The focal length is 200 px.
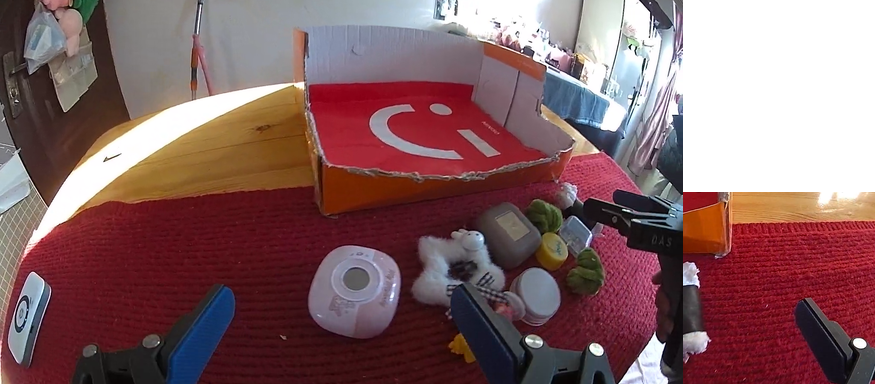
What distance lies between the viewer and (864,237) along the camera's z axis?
8.91 inches

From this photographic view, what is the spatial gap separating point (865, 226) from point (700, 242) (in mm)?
204

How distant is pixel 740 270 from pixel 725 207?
5.5cm

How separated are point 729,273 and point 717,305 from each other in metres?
0.03

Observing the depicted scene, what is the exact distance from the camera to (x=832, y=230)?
0.22 m

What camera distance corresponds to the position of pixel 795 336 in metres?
0.15

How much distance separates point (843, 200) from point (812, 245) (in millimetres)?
121

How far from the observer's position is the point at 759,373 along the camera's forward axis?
0.424ft

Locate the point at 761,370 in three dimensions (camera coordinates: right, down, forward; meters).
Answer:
(-0.008, 0.056, 0.130)

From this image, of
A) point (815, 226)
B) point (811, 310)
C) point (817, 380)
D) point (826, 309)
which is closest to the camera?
point (811, 310)

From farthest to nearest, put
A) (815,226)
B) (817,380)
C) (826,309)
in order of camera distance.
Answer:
(815,226) → (826,309) → (817,380)

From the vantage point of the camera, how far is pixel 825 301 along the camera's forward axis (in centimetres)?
16.9

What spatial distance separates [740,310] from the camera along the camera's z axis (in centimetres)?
14.8

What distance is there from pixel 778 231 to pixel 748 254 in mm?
44

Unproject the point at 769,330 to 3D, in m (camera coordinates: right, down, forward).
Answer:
(-0.006, 0.031, 0.145)

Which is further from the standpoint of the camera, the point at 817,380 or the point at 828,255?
the point at 828,255

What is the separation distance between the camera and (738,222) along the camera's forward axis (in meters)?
0.20

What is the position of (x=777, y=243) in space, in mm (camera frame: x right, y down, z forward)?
(-1, -41, 189)

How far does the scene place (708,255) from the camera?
16.6 centimetres

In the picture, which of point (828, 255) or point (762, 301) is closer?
point (762, 301)

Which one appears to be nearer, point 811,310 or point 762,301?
point 811,310

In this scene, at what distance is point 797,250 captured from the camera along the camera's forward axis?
0.622 feet
